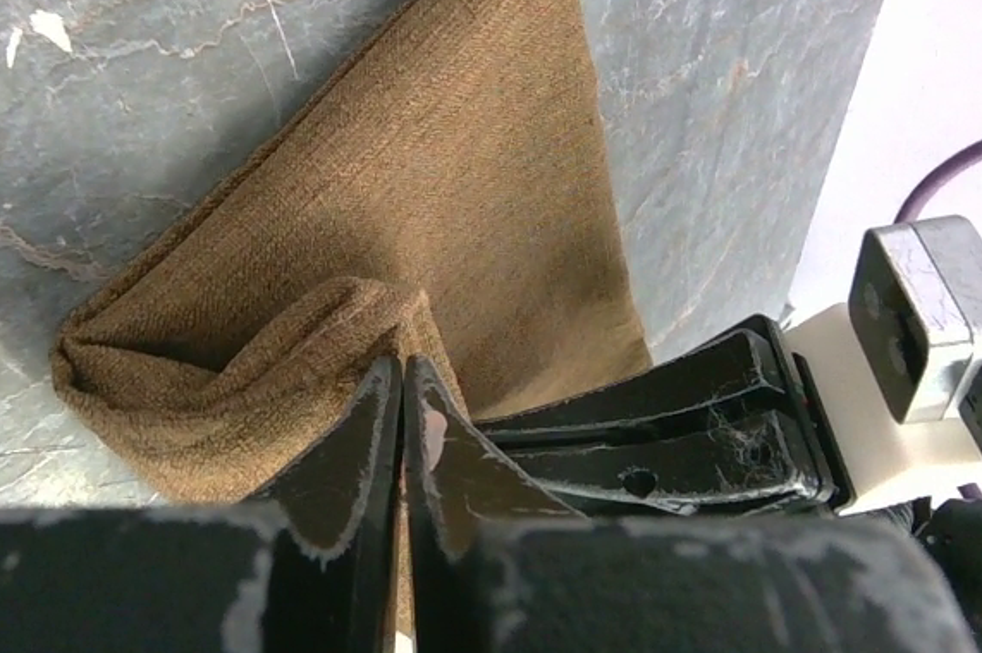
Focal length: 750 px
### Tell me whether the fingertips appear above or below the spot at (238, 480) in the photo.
above

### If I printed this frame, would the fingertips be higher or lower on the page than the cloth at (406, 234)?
lower

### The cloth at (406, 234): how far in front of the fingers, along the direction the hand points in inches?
2.3in

